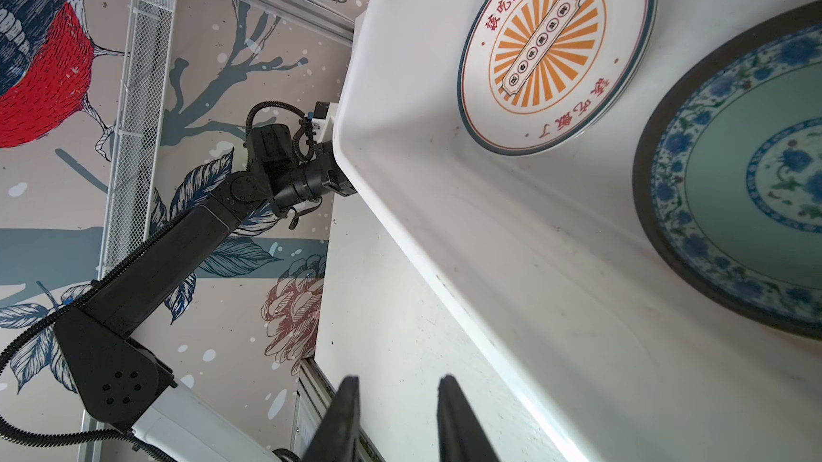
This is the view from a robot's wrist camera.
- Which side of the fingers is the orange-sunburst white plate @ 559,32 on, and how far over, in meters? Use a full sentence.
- The arm's lateral step to align the jaws with the orange-sunburst white plate @ 559,32 is 0.144 m to the right.
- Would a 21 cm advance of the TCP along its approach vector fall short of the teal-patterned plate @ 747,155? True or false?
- False
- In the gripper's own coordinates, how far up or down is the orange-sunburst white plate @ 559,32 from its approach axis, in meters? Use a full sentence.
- The TCP, moving up or down in gripper coordinates to center on the orange-sunburst white plate @ 559,32, needs to go 0.089 m up.
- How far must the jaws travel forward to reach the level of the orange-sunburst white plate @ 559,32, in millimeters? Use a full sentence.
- The approach-axis offset between the TCP and the orange-sunburst white plate @ 559,32 is 249 mm.
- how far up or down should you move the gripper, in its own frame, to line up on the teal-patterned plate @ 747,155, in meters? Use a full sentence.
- For the arm to point straight at the teal-patterned plate @ 747,155, its up/down shift in the gripper's own frame is 0.031 m up.
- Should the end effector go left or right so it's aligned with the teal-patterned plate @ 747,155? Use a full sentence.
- In this image, the teal-patterned plate @ 747,155 sits on the gripper's right.
